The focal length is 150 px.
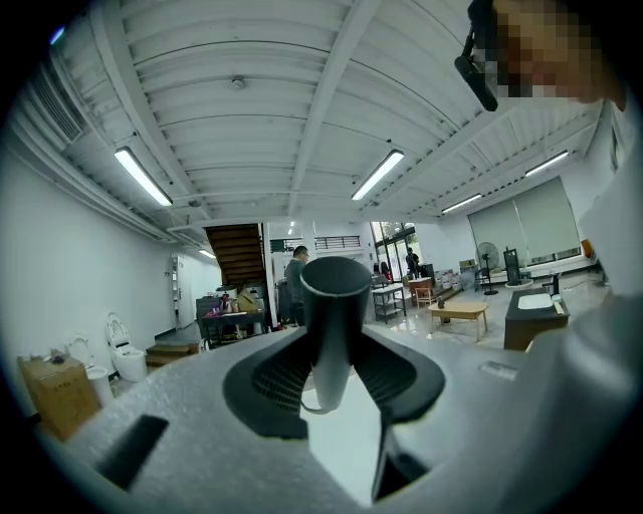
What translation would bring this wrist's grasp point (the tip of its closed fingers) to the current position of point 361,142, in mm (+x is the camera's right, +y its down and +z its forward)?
(436, -1516, 1561)

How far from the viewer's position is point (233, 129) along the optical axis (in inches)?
47.27

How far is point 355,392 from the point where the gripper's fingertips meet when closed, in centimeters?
103.9

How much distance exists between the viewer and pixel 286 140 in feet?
5.002

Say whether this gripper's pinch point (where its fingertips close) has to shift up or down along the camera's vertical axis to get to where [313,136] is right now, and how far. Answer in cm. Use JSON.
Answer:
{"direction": "up", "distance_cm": 132.5}

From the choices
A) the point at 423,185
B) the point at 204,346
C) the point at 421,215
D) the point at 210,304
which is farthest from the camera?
the point at 421,215

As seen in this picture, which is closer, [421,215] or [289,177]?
[289,177]

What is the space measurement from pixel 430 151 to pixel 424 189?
137.2 centimetres

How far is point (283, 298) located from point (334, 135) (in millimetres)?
2986

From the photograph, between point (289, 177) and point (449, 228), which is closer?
point (289, 177)

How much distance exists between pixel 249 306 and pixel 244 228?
75.70 inches

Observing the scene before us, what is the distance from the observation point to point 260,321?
221.0 cm

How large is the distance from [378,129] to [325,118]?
2.162ft

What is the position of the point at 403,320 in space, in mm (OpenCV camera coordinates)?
(1770, 1537, 3127)

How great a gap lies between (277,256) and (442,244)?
6.115 metres

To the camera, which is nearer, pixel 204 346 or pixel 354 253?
pixel 204 346

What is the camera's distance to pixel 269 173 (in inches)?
80.72

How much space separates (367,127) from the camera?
145.0 centimetres

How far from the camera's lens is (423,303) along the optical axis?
3948mm

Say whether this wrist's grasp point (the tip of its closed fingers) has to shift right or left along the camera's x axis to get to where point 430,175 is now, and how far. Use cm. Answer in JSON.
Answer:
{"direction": "right", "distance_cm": 202.9}

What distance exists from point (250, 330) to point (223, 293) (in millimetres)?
1181

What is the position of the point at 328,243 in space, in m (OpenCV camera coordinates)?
(0.054, -0.504, 6.751)

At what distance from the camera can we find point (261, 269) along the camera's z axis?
14.380ft

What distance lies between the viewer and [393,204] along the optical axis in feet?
12.188

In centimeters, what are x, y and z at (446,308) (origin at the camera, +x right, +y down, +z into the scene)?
(193.2, 87.7, 199.5)

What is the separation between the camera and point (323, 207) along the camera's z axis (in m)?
3.488

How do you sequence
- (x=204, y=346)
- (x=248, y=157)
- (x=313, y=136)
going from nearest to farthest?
(x=313, y=136)
(x=248, y=157)
(x=204, y=346)
